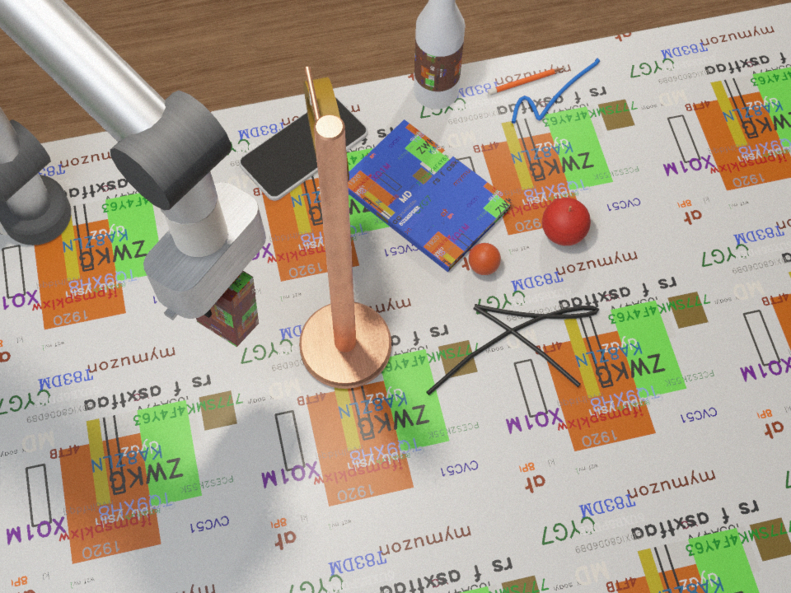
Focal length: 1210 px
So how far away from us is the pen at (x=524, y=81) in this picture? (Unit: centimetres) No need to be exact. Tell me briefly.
The pen at (x=524, y=81) is at a depth of 161 cm.
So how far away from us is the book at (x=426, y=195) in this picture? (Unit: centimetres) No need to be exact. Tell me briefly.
The book at (x=426, y=195) is at a depth of 152 cm.
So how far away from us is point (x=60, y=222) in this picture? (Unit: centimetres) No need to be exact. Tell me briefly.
Point (x=60, y=222) is at a depth of 149 cm.
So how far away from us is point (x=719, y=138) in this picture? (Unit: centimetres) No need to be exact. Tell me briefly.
Point (x=719, y=138) is at a depth of 158 cm.
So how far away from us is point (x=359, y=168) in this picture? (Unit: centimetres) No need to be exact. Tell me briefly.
Point (x=359, y=168) is at a depth of 154 cm.
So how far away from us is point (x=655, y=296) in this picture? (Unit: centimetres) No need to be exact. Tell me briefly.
Point (x=655, y=296) is at a depth of 148 cm.
